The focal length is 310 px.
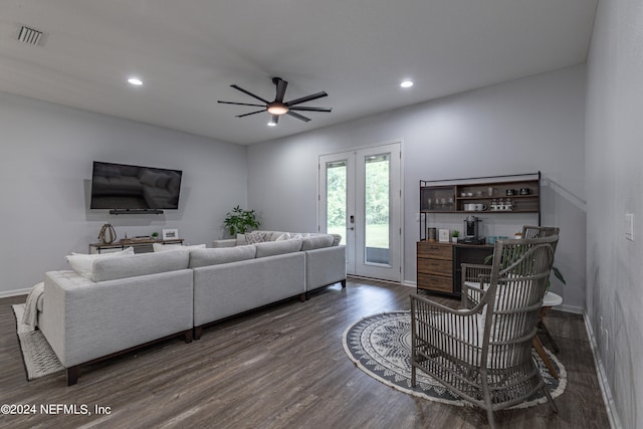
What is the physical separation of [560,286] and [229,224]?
20.4ft

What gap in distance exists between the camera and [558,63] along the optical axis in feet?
11.9

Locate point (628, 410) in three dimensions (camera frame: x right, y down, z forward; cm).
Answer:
(147, 94, 147)

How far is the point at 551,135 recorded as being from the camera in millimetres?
3818

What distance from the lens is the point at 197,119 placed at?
18.7 feet

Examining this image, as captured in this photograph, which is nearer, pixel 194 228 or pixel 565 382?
pixel 565 382

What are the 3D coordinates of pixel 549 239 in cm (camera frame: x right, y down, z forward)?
(125, 14, 168)

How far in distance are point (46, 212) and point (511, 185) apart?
6.95m

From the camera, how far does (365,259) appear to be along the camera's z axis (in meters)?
5.61

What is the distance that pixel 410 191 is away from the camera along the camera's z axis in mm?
4992

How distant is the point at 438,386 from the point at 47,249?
19.2 ft

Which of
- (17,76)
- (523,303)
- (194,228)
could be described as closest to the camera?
(523,303)

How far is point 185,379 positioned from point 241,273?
122 cm

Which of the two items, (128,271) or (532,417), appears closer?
(532,417)

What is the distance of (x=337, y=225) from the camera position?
19.7 ft

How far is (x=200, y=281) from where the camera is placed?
2.97m

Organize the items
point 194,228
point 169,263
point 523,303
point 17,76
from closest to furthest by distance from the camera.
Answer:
1. point 523,303
2. point 169,263
3. point 17,76
4. point 194,228

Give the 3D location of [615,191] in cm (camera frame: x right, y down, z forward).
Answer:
(182, -14, 190)

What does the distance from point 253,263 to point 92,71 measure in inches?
123

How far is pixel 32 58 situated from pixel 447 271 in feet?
18.8

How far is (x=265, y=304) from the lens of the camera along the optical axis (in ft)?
11.9

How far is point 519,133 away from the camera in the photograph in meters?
4.03
